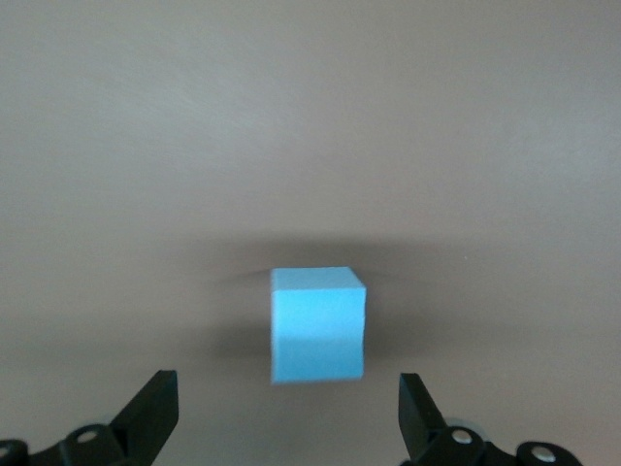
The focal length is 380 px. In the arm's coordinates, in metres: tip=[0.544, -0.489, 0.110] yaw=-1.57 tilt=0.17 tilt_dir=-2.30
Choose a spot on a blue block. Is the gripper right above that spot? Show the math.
Blue block: pixel (317, 303)
Where the gripper would land: (285, 344)
Error right in the image ~ 0.017 m
Error up in the image ~ 0.021 m
Image right, in the arm's axes = (cos(yaw), sin(yaw)) = (cos(-1.57), sin(-1.57)) = (0.001, -1.000)
Image up, in the arm's axes = (-sin(yaw), cos(yaw)) = (1.000, 0.001)
Move = error right * image right + error up * image up = 0.017 * (0.001, -1.000) + 0.021 * (1.000, 0.001) = (0.021, -0.017) m
Goal = tip + move = (0.544, -0.489) + (0.021, -0.017) = (0.565, -0.506) m
Distance to move = sqrt(0.021**2 + (-0.017)**2) = 0.027 m
Lined up (within 0.02 m)? 0.027 >= 0.02, so no
